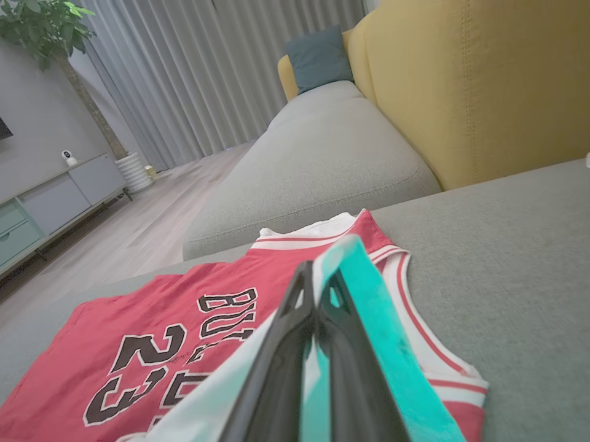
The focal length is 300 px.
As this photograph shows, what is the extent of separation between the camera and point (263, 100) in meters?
3.600

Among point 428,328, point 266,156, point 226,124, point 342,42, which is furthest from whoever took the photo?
point 226,124

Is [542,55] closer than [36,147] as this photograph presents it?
Yes

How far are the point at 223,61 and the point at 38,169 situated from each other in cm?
206.6

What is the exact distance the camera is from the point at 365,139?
75.4 cm

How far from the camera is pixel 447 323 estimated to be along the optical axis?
195 millimetres

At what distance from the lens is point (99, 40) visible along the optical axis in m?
3.537

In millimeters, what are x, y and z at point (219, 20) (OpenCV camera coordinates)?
(-779, -2071, 3310)

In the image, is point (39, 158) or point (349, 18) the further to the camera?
point (349, 18)

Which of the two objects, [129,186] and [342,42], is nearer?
[342,42]

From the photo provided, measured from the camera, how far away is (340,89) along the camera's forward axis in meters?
1.950

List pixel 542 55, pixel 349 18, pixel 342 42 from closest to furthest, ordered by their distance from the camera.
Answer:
pixel 542 55
pixel 342 42
pixel 349 18

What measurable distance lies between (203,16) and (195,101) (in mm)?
847

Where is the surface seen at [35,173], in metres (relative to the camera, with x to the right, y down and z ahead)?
(-2.129, -0.388, 2.588)

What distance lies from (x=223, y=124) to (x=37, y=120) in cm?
173.5

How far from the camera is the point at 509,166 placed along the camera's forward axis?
1.488 feet

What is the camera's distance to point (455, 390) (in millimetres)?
154

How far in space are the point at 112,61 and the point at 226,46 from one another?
1.348 meters

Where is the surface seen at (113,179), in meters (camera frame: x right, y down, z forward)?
(-1.700, -0.384, 2.966)

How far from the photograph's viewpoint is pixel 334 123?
3.313ft

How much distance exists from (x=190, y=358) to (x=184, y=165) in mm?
4005

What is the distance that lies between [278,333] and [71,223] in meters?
2.924

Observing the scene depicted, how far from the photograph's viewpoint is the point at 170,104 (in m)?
3.756
